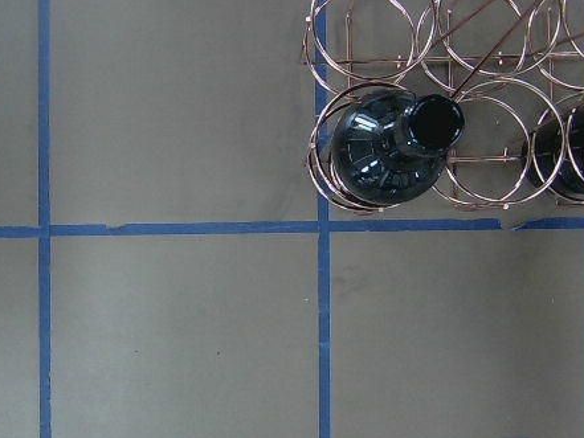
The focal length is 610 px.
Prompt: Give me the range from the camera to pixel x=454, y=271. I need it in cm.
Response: 53.9cm

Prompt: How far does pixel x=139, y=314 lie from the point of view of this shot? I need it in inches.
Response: 20.9in

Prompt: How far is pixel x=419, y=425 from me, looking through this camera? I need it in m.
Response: 0.536m

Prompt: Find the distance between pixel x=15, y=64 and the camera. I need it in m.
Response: 0.529m

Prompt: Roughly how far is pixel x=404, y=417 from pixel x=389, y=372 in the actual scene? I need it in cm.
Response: 4.1cm

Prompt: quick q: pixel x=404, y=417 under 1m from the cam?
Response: yes

